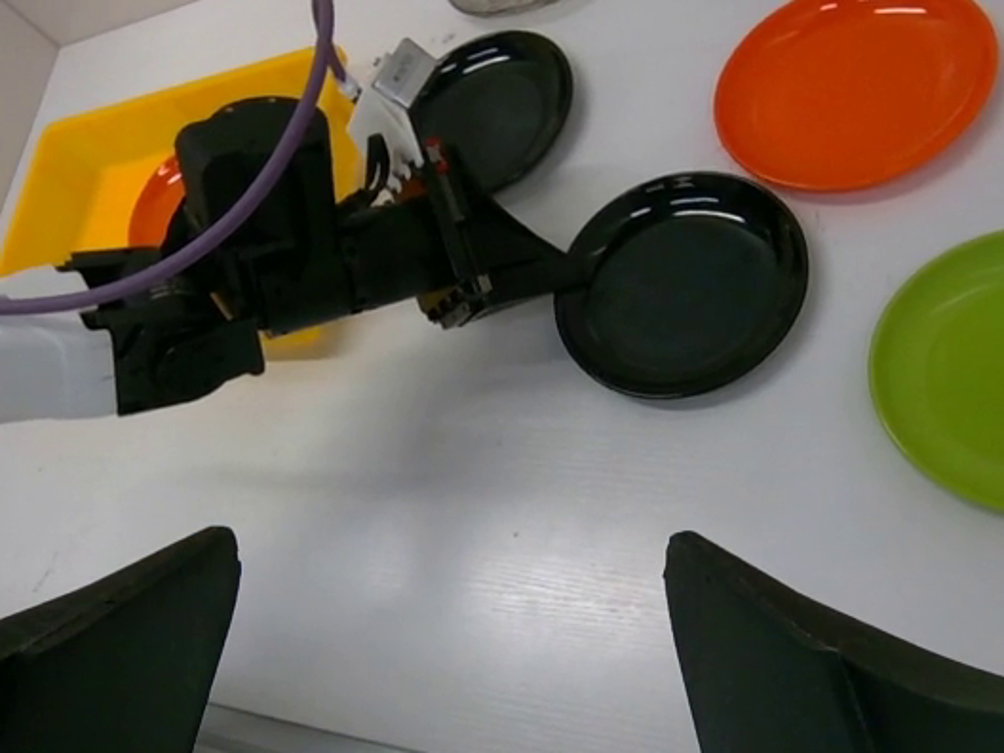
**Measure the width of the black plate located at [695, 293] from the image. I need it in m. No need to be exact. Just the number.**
0.13

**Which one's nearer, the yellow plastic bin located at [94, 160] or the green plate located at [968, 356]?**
green plate

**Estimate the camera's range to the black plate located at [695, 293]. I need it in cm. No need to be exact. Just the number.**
45

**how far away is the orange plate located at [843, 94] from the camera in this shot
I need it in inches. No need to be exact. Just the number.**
18

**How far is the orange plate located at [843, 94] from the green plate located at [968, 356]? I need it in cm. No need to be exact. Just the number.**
19

